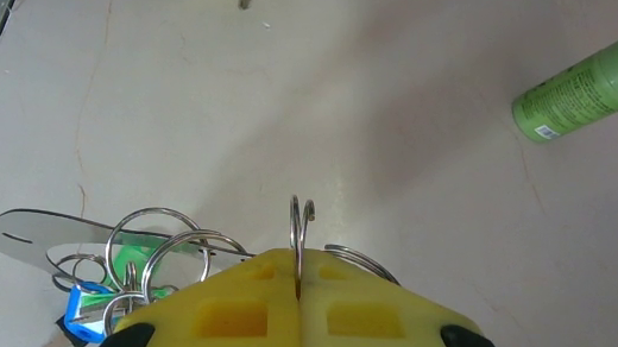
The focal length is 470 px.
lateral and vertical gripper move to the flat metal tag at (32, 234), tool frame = left 12.9 cm, then down 8.6 cm
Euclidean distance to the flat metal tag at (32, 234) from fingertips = 18.6 cm
